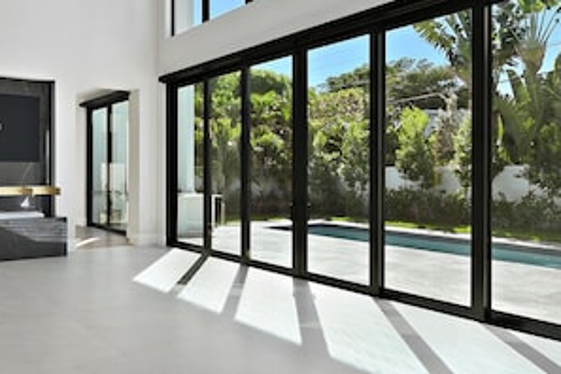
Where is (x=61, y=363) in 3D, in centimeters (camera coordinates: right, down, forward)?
(-137, 111, 336)

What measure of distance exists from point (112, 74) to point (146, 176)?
171 centimetres

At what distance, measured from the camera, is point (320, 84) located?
6317mm

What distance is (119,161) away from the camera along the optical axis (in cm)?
1091

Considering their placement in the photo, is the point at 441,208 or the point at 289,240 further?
the point at 289,240

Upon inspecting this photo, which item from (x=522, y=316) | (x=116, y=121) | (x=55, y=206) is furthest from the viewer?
(x=116, y=121)

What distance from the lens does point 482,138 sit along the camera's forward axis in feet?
16.0

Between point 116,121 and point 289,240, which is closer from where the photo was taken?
point 289,240

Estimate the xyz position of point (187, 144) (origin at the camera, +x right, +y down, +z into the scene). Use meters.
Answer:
(-1.46, -0.66, 8.72)

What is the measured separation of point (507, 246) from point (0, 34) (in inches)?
265

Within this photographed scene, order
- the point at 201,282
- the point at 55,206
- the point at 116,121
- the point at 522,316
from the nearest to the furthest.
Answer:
1. the point at 522,316
2. the point at 201,282
3. the point at 55,206
4. the point at 116,121

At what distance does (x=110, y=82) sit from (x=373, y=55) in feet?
15.0

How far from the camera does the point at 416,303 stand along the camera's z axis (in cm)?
534

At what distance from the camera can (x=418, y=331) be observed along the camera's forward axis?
452cm

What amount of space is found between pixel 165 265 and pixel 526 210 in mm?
4233

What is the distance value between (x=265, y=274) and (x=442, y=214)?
2.30 m

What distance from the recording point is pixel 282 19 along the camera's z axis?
6754mm

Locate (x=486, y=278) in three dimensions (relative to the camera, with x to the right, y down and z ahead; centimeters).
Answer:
(156, 72, 486)

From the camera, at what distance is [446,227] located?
17.0 feet

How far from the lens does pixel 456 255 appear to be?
16.9 feet

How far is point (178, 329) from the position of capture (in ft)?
14.0

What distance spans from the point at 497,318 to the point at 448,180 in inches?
45.6
